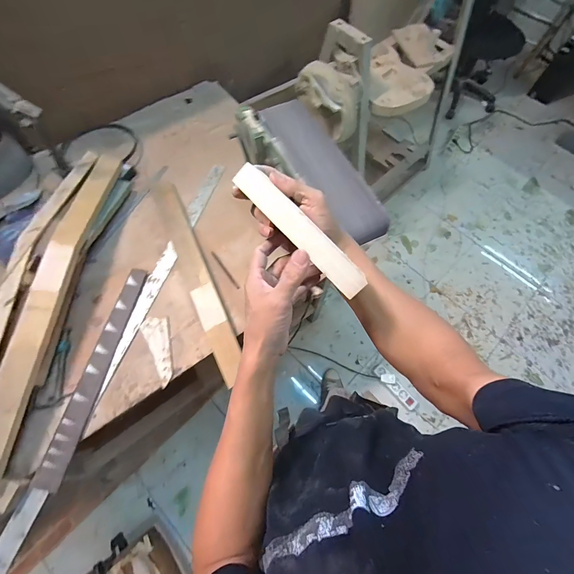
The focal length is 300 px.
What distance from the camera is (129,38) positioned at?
3.292 feet

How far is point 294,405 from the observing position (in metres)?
1.364

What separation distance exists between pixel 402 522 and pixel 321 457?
17.2 cm

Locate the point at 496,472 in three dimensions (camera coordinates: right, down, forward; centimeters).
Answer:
(14.0, 12.4, 20.3)

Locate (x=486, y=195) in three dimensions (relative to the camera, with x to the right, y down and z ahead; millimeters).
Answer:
(1184, -545, 1804)

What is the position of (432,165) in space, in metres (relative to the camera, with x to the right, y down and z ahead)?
(0.844, -0.707, 1.764)

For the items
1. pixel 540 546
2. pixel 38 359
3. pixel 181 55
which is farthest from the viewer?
pixel 181 55

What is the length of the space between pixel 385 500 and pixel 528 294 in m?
1.763

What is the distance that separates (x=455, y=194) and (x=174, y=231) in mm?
1643

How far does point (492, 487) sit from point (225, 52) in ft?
4.698

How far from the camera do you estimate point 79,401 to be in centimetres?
68.1

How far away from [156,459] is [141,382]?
0.720 meters

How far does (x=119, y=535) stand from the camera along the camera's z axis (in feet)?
3.592

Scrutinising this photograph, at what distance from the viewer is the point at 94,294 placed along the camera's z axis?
0.770m

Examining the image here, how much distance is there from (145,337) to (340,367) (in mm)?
924

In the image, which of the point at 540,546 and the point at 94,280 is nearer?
the point at 540,546

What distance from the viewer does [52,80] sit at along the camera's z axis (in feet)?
3.136

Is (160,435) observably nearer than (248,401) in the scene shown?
No

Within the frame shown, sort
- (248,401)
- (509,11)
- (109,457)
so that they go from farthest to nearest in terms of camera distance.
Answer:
1. (509,11)
2. (109,457)
3. (248,401)

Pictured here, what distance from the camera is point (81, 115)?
1.069 metres

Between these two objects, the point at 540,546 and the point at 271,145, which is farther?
the point at 271,145

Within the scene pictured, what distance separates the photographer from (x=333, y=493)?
295 mm

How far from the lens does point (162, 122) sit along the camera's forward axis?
1.046 meters
